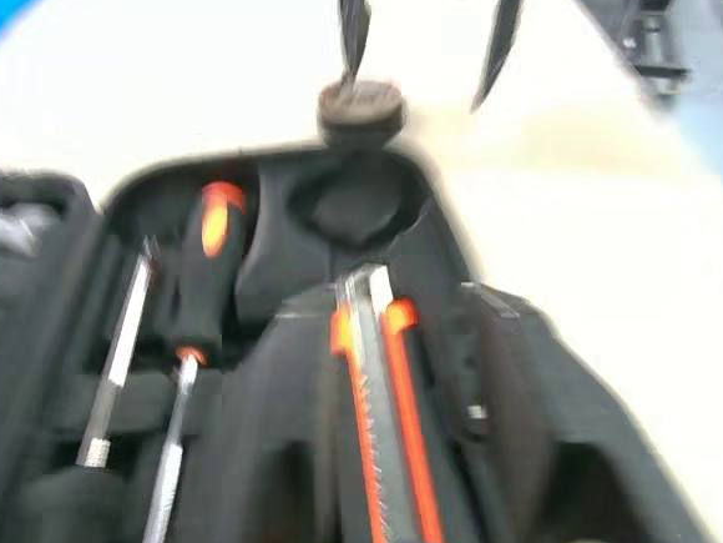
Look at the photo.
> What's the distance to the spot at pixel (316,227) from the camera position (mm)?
192 mm
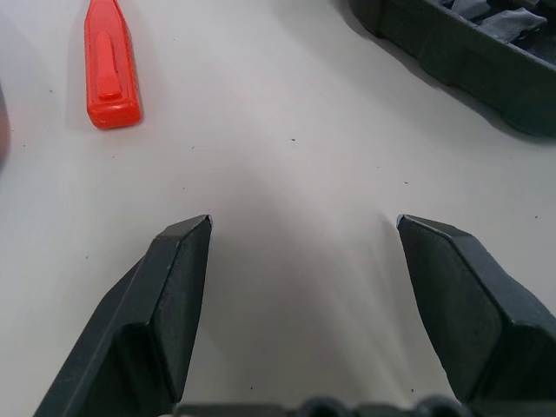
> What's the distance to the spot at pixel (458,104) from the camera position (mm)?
149 mm
